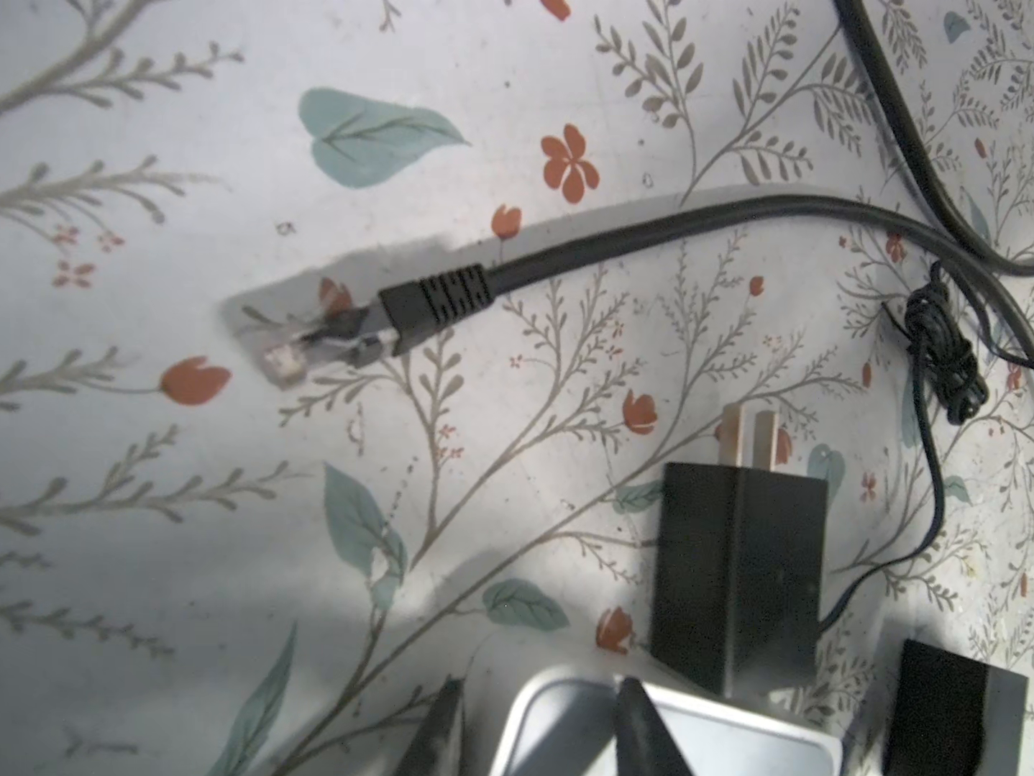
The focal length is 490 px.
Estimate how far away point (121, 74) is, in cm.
8.0
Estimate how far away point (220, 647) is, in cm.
8.6
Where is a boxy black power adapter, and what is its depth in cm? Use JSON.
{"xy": [738, 569], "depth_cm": 11.0}
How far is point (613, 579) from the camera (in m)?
0.124
